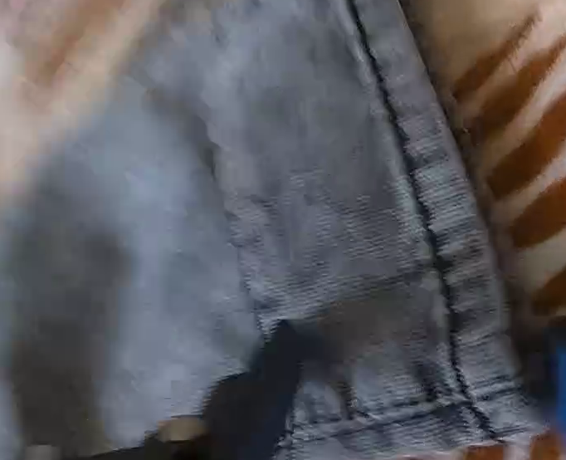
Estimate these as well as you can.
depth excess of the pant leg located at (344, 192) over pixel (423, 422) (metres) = 0.025
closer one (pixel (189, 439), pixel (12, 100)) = pixel (189, 439)
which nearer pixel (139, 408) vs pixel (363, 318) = pixel (363, 318)
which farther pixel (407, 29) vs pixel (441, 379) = pixel (407, 29)
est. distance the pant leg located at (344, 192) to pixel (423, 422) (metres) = 0.063
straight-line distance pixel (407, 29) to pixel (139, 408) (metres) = 0.152
